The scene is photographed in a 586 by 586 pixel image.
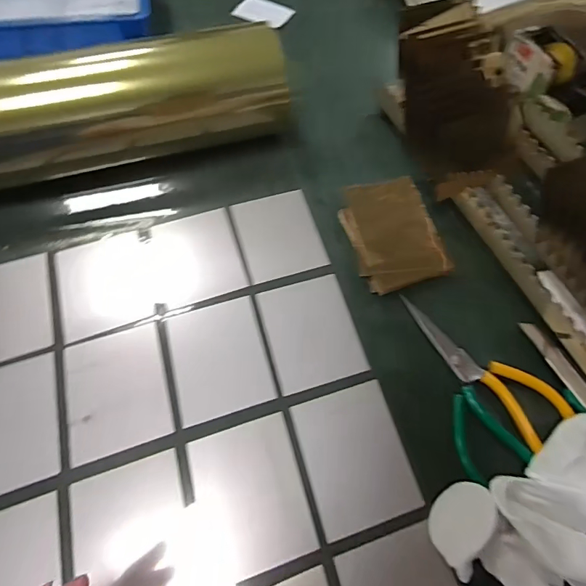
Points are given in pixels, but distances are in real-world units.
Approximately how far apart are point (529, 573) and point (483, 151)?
413mm

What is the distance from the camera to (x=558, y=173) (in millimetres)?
362

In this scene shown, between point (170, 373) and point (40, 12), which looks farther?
point (40, 12)

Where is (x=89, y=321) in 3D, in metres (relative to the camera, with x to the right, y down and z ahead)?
(-0.189, 0.023, 0.409)

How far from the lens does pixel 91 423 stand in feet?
1.23

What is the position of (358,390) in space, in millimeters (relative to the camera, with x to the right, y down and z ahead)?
(59, 83, 387)

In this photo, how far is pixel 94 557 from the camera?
0.35 metres

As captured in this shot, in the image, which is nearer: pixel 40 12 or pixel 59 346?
pixel 59 346

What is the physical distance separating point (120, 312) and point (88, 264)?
58 mm

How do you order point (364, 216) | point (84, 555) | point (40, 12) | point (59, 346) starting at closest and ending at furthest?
point (84, 555) → point (59, 346) → point (364, 216) → point (40, 12)

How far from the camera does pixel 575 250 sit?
366 millimetres

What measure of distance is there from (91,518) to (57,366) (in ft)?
0.41

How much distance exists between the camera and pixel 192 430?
1.222 ft

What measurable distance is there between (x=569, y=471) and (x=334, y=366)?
0.20 m

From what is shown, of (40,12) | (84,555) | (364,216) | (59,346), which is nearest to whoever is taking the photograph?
(84,555)

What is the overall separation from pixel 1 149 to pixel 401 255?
423 mm

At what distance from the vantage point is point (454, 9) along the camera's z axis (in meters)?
0.45

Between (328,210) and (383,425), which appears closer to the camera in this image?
(383,425)

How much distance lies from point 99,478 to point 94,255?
200 millimetres

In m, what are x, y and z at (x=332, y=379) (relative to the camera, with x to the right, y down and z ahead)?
(0.037, 0.074, 0.389)

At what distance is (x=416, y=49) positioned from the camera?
463 mm

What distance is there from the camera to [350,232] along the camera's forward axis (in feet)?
1.43

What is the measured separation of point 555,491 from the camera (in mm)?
311
